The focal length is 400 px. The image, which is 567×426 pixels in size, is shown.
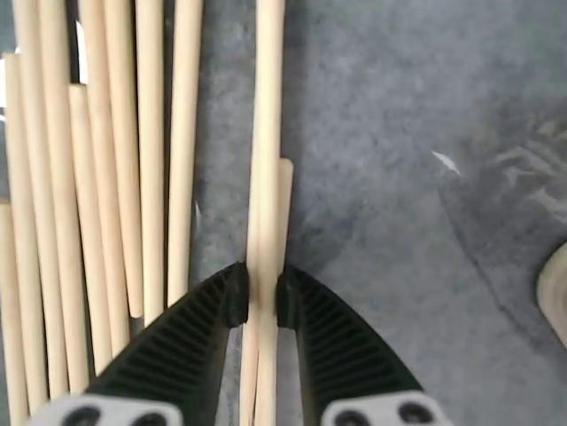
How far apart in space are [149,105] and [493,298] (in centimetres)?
11.6

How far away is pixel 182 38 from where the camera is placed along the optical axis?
93mm

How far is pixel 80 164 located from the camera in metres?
0.103

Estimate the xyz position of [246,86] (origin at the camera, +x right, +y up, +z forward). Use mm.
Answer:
(-11, 32, 101)

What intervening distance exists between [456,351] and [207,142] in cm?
10.6

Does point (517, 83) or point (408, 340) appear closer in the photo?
point (517, 83)

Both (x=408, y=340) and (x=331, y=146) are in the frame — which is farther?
(x=408, y=340)

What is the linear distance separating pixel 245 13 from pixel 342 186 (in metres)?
0.050

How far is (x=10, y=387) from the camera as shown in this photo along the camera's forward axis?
133 mm

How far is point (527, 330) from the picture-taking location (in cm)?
13.3

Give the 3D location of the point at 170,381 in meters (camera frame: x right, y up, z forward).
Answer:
(-0.025, -0.035, 0.083)

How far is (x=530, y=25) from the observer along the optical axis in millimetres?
97

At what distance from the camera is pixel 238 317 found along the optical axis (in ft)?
0.358

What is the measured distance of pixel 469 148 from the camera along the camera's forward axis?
0.356ft

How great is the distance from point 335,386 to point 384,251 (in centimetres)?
4.8

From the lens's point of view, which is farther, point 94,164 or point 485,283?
point 485,283

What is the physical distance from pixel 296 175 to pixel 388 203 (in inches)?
1.09

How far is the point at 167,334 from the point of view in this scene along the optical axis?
9.3cm

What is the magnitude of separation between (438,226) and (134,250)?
88 millimetres

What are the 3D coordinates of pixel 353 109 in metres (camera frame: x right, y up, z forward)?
(0.016, 0.027, 0.104)

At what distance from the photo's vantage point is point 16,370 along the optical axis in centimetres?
13.0
